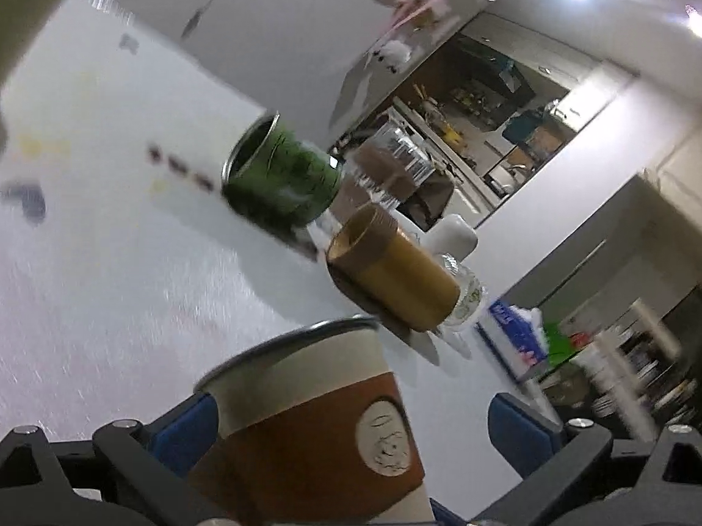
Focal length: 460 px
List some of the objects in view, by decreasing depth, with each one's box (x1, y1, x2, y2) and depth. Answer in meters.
white cabinet: [462, 13, 598, 90]; 2.193 m
white cabinet: [553, 62, 634, 132]; 1.979 m
white bottle: [420, 214, 478, 262]; 0.568 m
clear glass jar: [434, 254, 487, 330]; 0.502 m
clear glass jar: [344, 121, 434, 211]; 0.433 m
brown cup: [327, 204, 460, 331]; 0.387 m
green cup: [222, 113, 342, 226]; 0.356 m
brown and white cup: [189, 316, 433, 525]; 0.136 m

